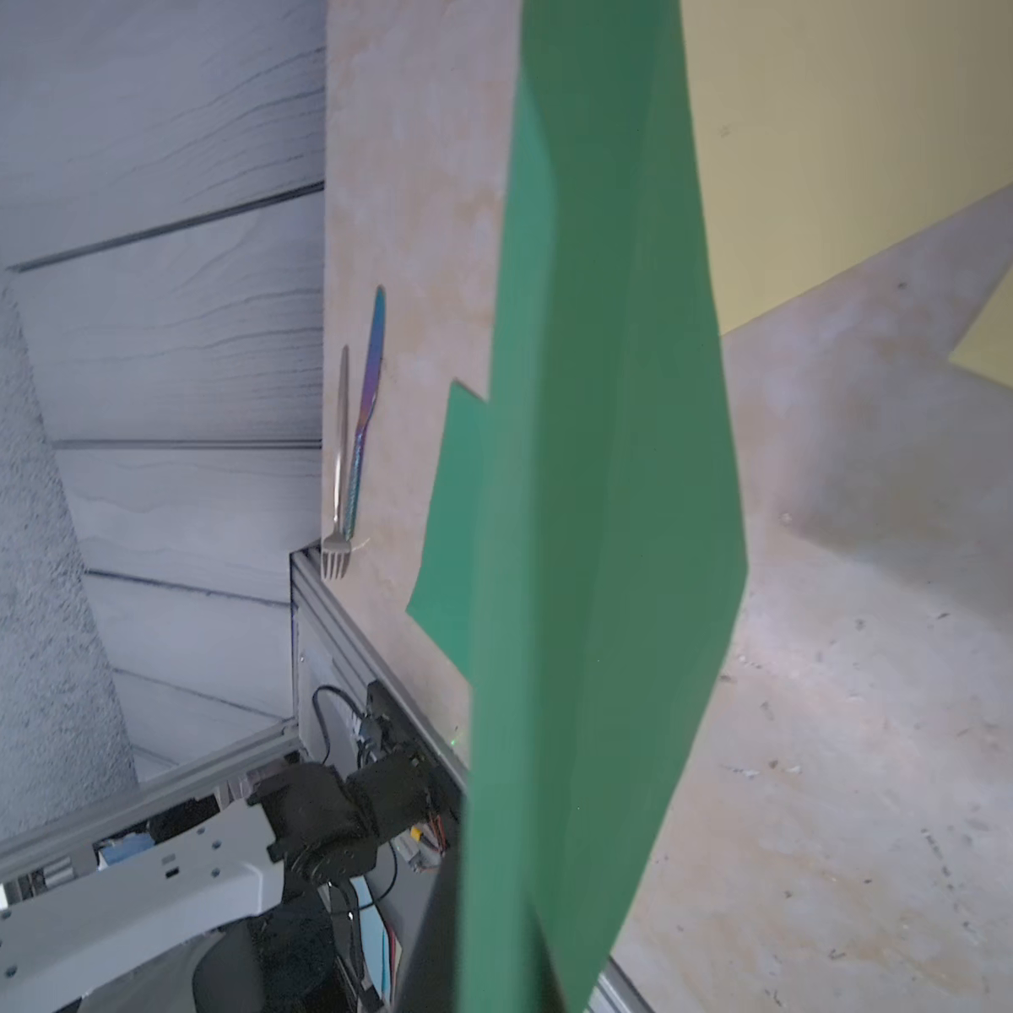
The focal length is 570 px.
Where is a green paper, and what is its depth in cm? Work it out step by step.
Location: (441, 599)
Edges: (438, 645), (454, 383)
Size in the image = √((454 - 438)² + (645 - 383)²) = 262 px
Actual size ≈ 19.7 cm
Depth = focal length × actual size / size in the image = 570 × 19.7 / 262 = 42.9 cm
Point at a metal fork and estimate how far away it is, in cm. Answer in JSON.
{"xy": [334, 546], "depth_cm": 56.0}
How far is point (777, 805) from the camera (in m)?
0.256
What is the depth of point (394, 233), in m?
0.397
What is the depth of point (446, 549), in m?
0.427
